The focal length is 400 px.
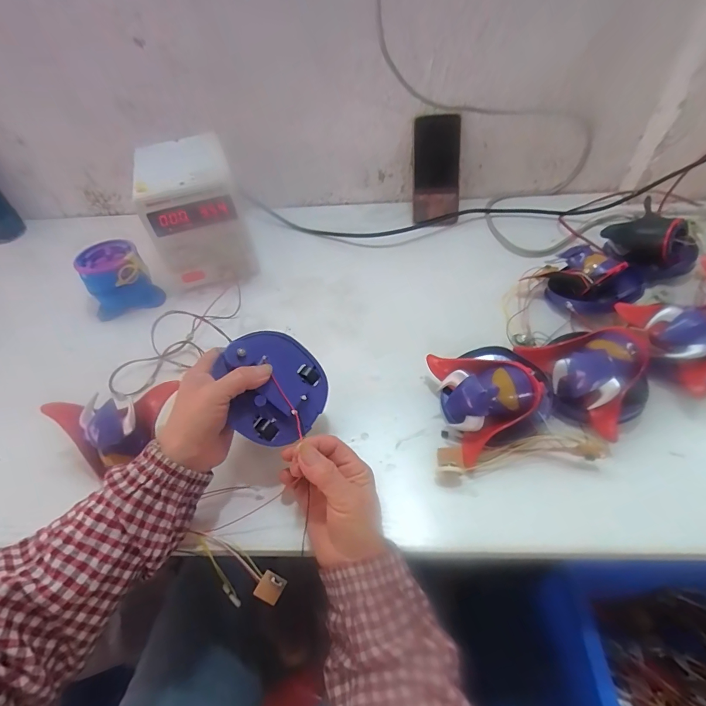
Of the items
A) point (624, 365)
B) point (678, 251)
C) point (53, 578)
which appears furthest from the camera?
point (678, 251)

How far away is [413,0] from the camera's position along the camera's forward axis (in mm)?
499

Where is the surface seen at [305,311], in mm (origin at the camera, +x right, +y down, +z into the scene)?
(-67, -58, 565)

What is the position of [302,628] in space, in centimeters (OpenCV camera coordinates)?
(-9.9, 54.1, 78.4)

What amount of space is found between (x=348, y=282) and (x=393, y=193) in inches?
10.16

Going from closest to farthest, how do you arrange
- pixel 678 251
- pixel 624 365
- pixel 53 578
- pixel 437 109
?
pixel 53 578 → pixel 624 365 → pixel 678 251 → pixel 437 109

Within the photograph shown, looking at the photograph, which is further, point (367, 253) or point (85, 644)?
point (367, 253)

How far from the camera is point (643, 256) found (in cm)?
54.8

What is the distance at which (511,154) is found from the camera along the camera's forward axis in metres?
0.684

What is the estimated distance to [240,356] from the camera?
373 mm

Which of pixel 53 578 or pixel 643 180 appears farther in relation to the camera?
pixel 643 180

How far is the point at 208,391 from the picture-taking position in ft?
1.117

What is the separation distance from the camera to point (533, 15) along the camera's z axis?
1.806 feet

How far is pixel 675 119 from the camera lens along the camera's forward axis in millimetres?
595

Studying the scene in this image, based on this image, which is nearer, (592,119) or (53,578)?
(53,578)

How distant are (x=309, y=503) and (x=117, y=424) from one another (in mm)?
209

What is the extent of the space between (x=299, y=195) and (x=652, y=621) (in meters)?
0.900

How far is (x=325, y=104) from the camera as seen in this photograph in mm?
620

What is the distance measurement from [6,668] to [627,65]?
0.950 metres

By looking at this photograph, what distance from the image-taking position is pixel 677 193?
667 millimetres

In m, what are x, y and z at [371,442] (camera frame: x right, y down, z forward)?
(0.020, 0.097, 0.435)

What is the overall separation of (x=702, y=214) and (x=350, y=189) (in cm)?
58.5

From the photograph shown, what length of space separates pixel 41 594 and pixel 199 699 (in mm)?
264
